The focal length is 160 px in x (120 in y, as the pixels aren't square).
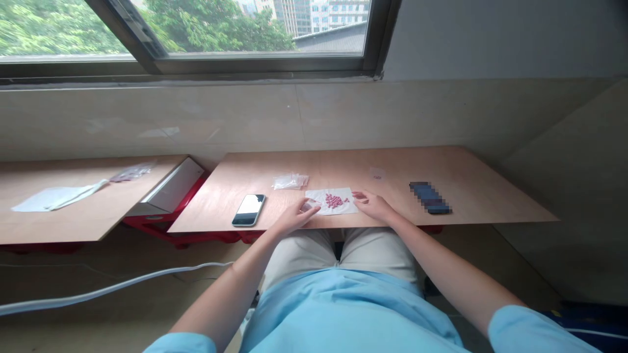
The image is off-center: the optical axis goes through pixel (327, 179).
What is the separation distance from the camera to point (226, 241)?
1053 mm

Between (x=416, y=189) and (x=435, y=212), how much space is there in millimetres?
118

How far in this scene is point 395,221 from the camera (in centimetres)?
39.0

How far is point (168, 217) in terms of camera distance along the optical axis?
2.365ft

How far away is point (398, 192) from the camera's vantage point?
23.28 inches

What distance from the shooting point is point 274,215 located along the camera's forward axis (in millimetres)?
527

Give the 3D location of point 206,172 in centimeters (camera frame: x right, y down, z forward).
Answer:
(-69.4, -5.0, 91.9)

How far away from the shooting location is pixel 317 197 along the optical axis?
577mm

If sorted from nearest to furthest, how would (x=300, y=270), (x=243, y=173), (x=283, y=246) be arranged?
(x=300, y=270), (x=283, y=246), (x=243, y=173)

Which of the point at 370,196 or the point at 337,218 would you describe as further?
the point at 337,218

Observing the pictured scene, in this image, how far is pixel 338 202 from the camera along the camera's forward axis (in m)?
0.562

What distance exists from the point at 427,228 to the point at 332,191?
0.857 metres

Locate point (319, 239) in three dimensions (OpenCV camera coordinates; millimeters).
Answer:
(-26, 264, 527)

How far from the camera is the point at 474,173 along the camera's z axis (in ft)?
2.123

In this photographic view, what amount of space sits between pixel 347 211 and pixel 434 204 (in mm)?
300

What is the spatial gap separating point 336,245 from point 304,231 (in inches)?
6.70

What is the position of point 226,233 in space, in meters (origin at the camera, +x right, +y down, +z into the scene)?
(-0.604, 0.435, 0.955)

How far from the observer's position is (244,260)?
1.053ft

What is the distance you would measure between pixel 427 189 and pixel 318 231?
1.472 feet

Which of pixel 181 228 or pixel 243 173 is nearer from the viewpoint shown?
pixel 181 228

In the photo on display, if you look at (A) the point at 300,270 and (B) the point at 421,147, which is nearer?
(A) the point at 300,270

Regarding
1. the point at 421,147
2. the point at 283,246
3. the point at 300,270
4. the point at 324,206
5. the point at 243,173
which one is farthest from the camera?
the point at 421,147

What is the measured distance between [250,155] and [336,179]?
0.473 metres
